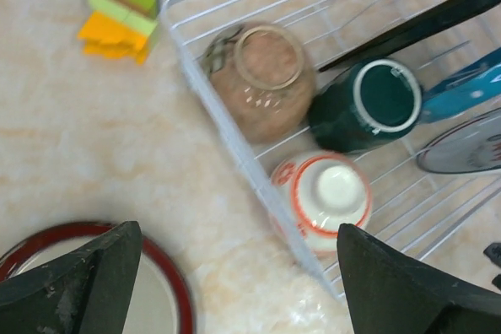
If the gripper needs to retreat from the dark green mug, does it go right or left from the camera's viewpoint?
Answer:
left
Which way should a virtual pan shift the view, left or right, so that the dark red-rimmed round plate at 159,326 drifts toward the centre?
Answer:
left
